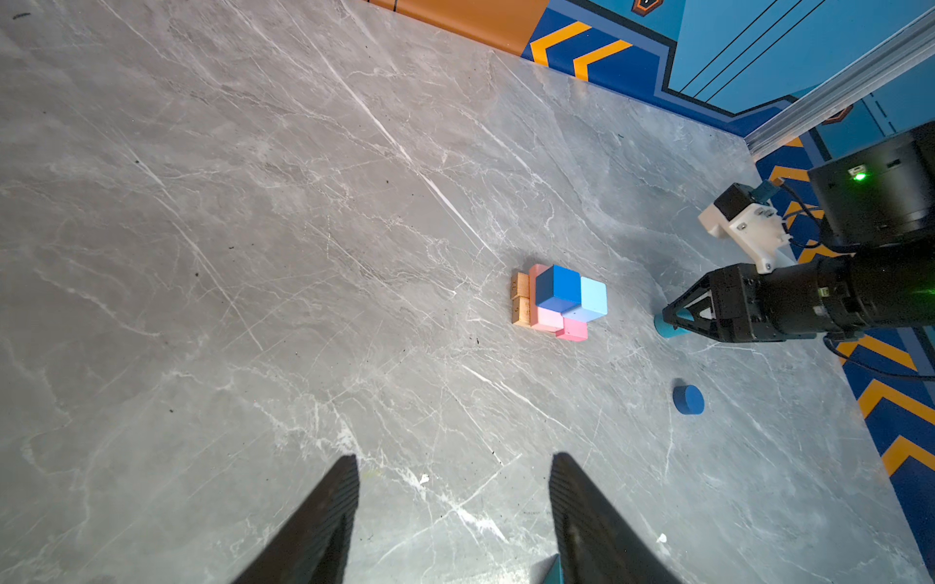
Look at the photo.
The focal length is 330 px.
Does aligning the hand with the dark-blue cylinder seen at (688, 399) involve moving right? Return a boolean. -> true
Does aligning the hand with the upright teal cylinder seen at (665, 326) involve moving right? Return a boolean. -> true
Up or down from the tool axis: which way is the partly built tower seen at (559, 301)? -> Down.
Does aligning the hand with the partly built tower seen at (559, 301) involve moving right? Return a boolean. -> true
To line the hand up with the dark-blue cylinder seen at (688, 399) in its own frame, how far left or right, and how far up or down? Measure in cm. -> 26.7 cm right and 18.5 cm down.
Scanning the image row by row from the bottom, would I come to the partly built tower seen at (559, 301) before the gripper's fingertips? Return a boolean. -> False.
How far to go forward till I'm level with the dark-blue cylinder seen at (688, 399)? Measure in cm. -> 21.2 cm forward.
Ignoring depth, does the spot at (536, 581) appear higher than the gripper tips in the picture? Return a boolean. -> False.
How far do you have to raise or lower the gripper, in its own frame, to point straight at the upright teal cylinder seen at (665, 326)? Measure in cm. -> 13.2 cm down.
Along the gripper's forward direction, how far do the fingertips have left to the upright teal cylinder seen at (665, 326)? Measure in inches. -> 10.7 in.
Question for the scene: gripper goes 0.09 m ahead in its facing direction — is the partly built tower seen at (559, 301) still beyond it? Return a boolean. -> true
